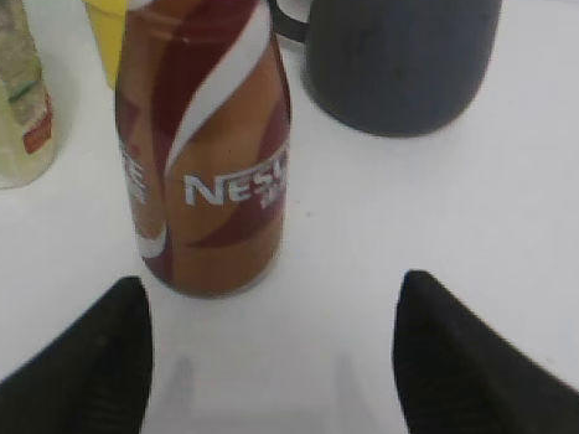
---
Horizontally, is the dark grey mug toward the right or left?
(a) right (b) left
a
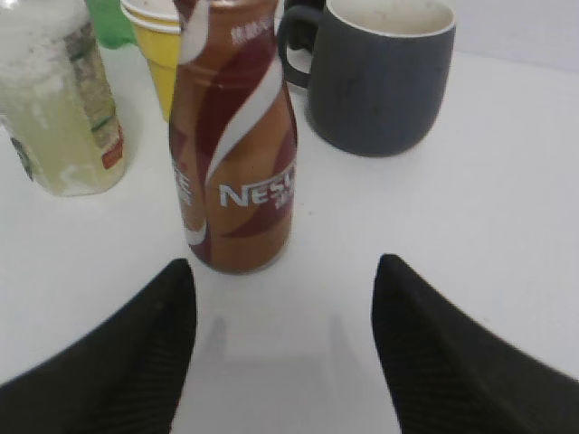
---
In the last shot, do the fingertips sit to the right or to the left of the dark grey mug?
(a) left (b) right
a
